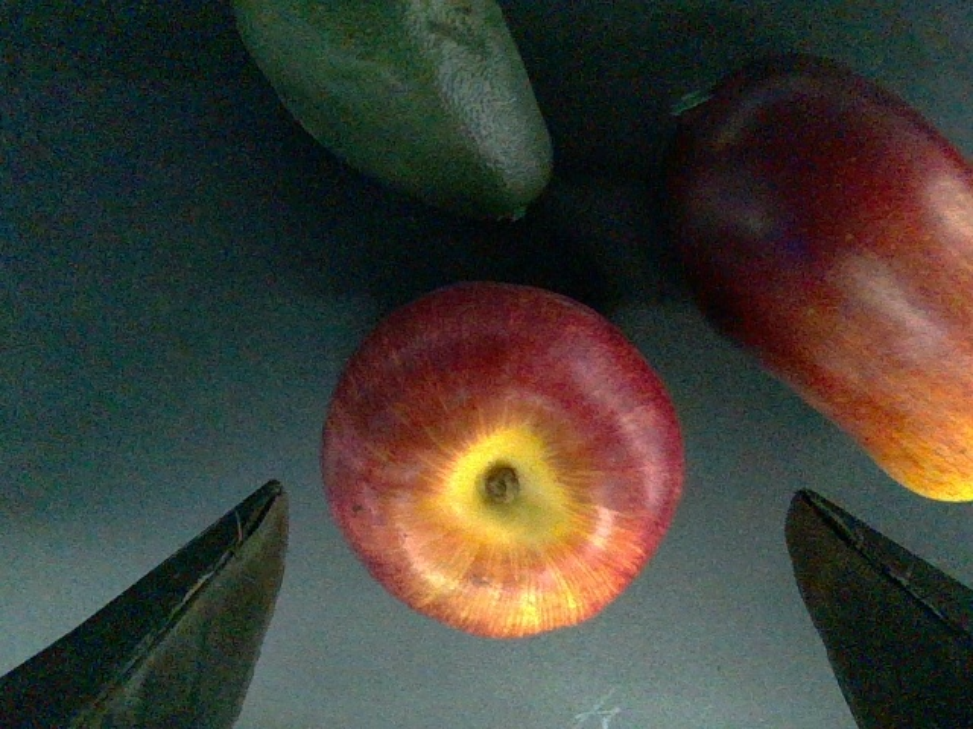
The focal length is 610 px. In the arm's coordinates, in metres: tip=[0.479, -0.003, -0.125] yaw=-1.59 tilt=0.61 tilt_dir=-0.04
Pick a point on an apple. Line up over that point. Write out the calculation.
Apple: pixel (502, 454)
Spot straight below the gripper: (525, 495)
Error right in the image ≈ -0.004 m
Error up in the image ≈ 0.008 m
Image right, in the arm's axes = (cos(yaw), sin(yaw)) = (cos(-1.59), sin(-1.59)) = (-0.019, -1.000)
Image up, in the arm's axes = (-sin(yaw), cos(yaw)) = (1.000, -0.019)
Move = error right × image right + error up × image up = -0.004 × (-0.019, -1.000) + 0.008 × (1.000, -0.019) = (0.008, 0.004) m
Target = tip + move = (0.479, -0.003) + (0.008, 0.004) = (0.487, 0.001) m
Length of the move = √(0.008² + 0.004²) = 0.009 m
Already lined up (within 0.02 m)? 0.009 < 0.02, so yes
